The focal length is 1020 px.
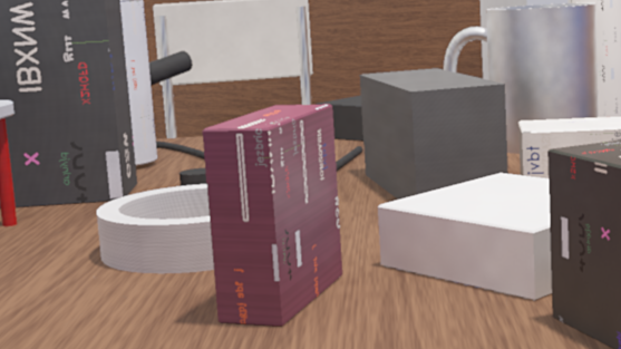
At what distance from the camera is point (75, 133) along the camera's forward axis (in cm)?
66.8

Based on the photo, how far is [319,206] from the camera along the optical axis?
440 mm

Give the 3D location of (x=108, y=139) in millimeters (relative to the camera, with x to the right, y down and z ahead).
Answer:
(-131, -23, 669)

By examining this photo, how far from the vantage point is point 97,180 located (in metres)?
0.674

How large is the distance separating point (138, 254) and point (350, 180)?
231mm

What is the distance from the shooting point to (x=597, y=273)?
0.359 m

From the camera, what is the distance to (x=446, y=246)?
44.6 cm

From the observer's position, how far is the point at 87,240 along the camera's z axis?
573mm

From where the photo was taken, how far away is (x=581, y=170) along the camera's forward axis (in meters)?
0.360

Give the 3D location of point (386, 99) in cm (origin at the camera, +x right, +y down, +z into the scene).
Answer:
(4.7, -4.6, 62.9)

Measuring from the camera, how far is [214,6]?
278.6cm

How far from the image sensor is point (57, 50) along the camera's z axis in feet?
2.160

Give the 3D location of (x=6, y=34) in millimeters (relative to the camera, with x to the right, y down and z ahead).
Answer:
(-194, -90, 656)
